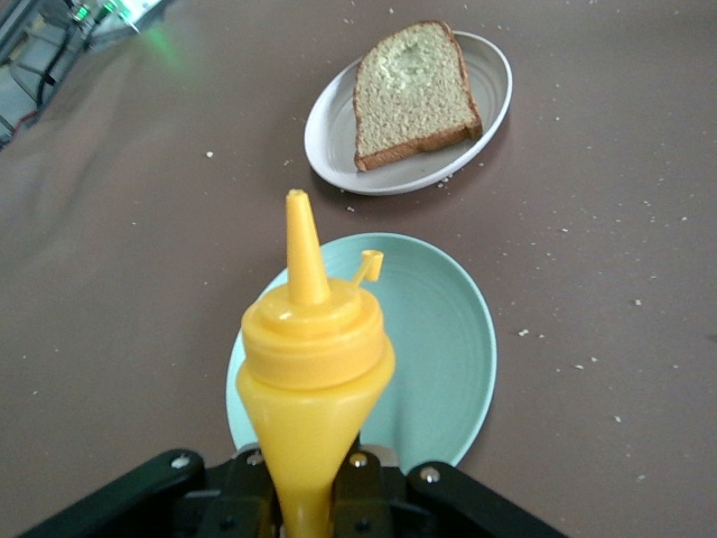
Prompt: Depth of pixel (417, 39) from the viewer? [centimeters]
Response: The camera is 41.5 cm from pixel (417, 39).

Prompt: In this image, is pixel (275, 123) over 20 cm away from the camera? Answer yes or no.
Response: Yes

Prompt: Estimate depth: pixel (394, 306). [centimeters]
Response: Its depth is about 32.8 cm.

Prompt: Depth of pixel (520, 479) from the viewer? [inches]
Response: The depth is 9.8 in.

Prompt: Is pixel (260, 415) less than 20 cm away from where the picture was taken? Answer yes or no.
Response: Yes

